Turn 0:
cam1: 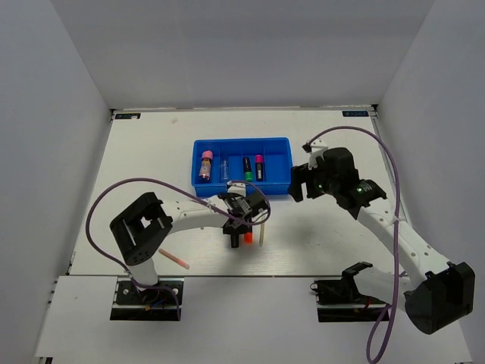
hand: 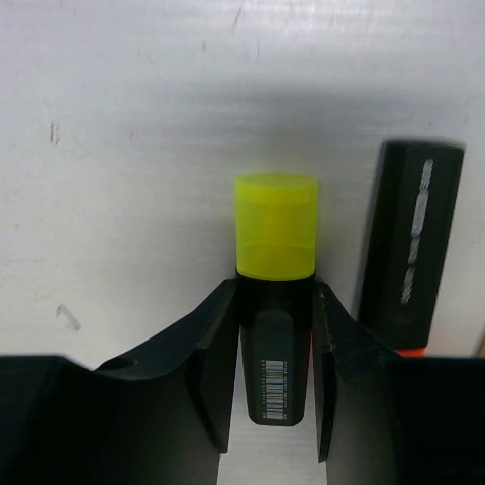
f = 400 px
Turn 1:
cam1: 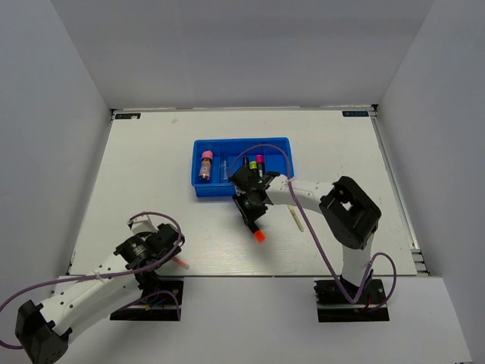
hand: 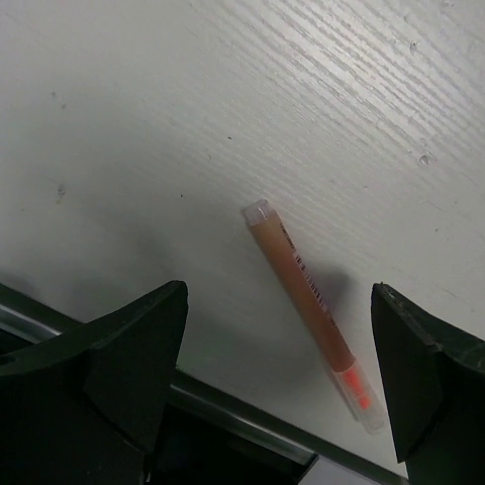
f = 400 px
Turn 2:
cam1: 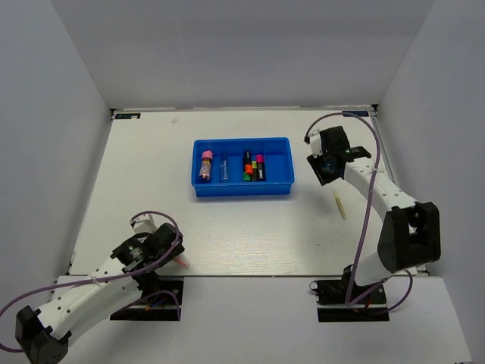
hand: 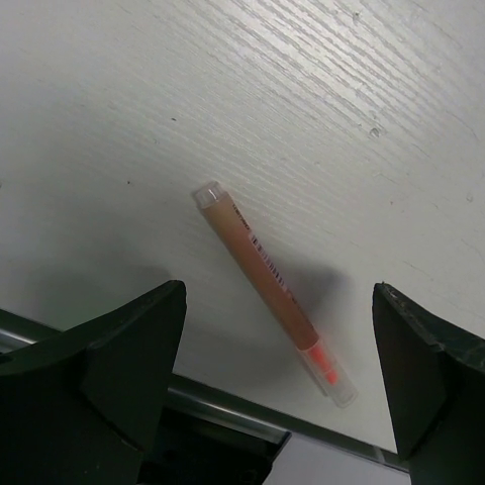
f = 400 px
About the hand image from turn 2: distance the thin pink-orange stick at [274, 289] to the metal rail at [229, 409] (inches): 2.7
